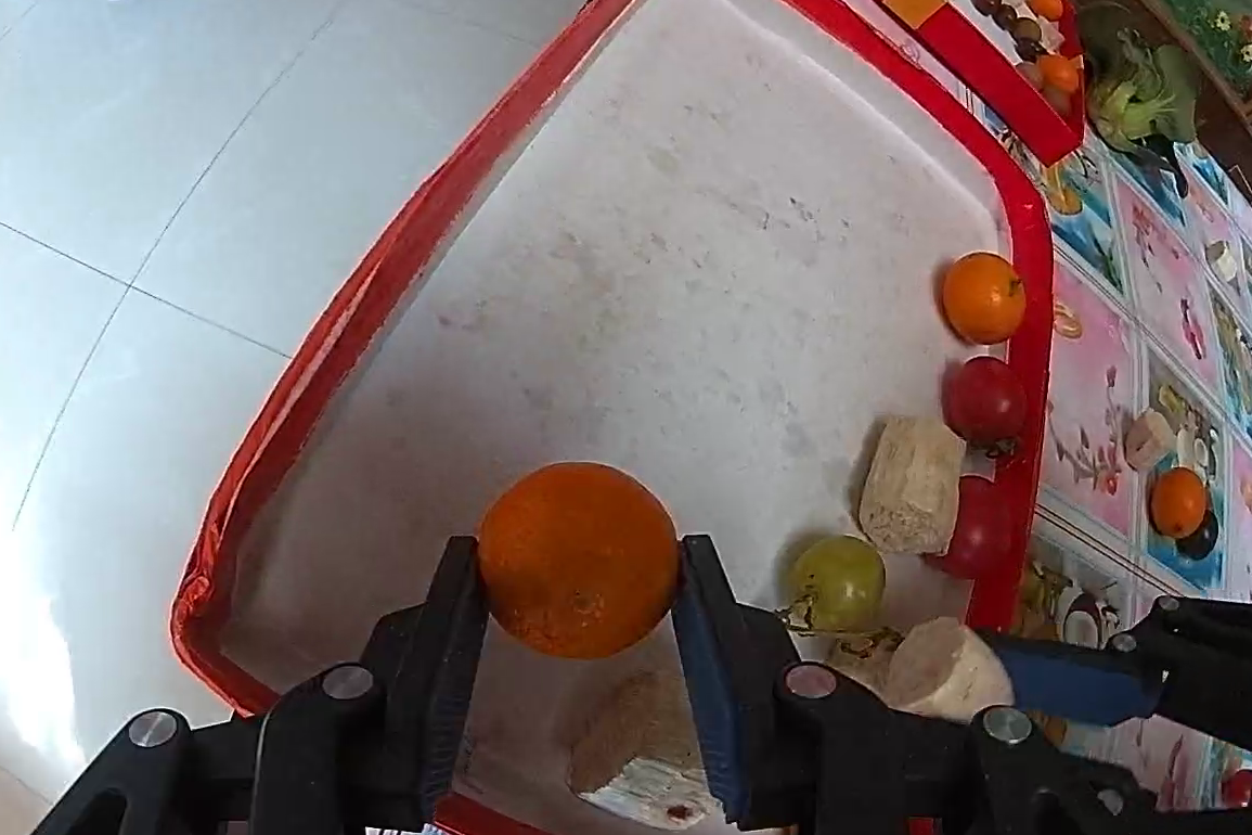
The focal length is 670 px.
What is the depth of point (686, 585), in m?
0.10
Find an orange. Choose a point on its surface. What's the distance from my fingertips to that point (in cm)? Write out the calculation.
Where the fingertips would meet: pixel (575, 555), depth ≈ 13.1 cm
Orange: pixel (577, 549), depth ≈ 10.4 cm
Forward = object depth - fingertip depth = 10.4 - 13.1 = -2.7 cm
Right of the fingertips ≈ 0.0 cm
Down from the fingertips ≈ -0.8 cm
Straight-line distance = √(forward² + right² + down²) = √((-2.7)² + 0.0² + (-0.8)²) = 2.8 cm
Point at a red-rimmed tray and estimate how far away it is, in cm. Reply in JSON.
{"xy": [673, 265], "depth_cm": 19.1}
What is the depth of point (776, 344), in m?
0.20
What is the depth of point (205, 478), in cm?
80.8
